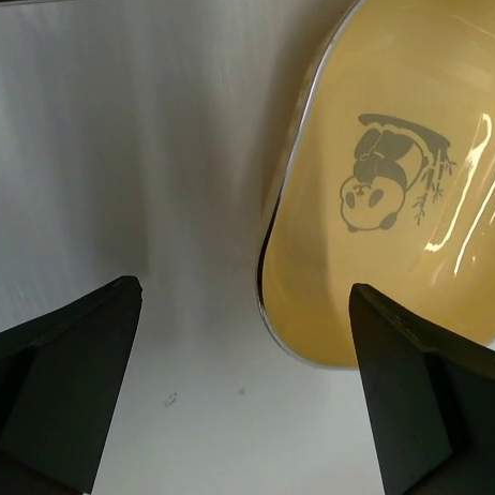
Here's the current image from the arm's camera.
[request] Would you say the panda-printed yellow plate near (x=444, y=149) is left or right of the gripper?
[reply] right
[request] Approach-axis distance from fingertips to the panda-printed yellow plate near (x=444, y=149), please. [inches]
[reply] 2.4 in
